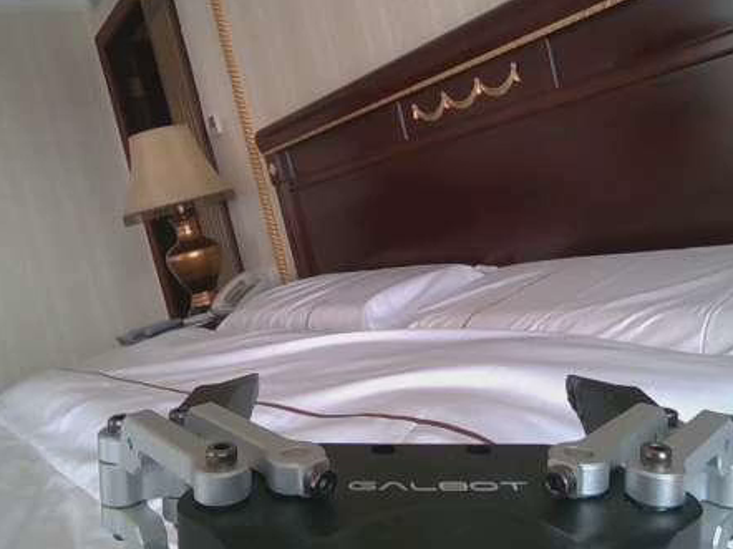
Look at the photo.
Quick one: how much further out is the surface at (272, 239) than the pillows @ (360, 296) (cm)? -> Approximately 96cm
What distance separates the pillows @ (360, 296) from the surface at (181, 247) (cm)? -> Approximately 128cm
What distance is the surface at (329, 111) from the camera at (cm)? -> Approximately 184cm
